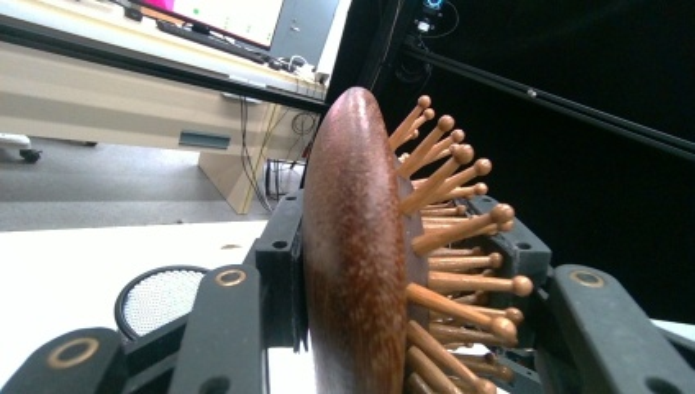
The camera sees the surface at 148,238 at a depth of 48.6 centimetres.
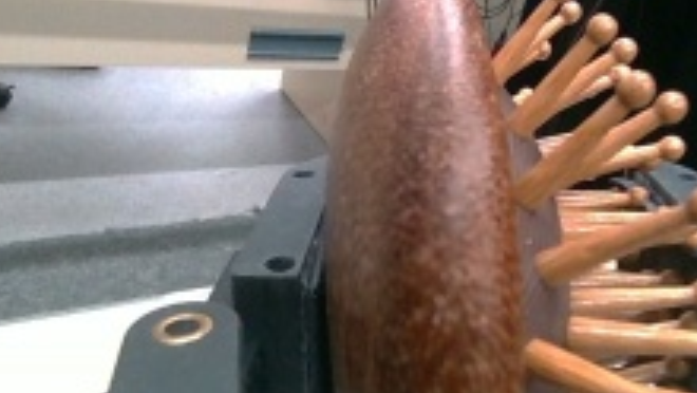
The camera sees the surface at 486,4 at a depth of 156.7 centimetres.
